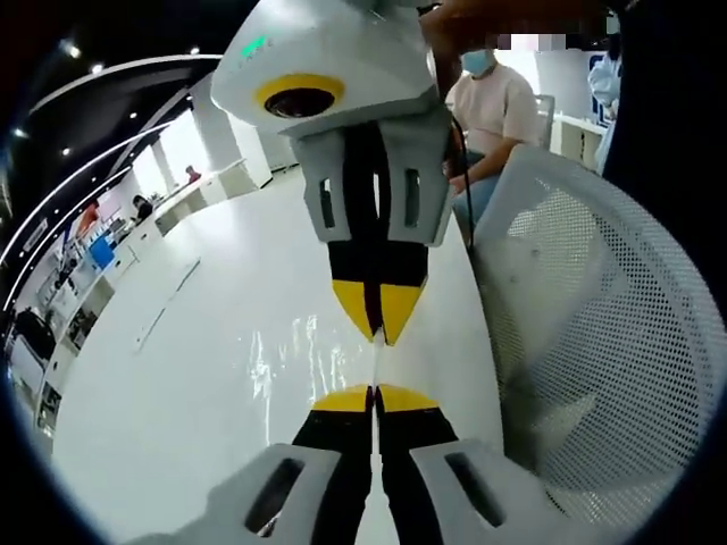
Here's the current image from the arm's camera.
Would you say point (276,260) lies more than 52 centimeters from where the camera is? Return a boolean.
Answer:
false
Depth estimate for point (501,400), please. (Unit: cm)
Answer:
Its depth is about 17.2 centimeters.
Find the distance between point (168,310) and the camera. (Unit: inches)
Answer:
Estimated at 14.1 inches.
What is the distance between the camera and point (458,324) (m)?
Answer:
0.233 meters from the camera.
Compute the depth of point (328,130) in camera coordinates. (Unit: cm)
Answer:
Point (328,130) sits about 10.4 centimeters away.
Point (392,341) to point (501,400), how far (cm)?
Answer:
Looks like 13.5 centimeters.
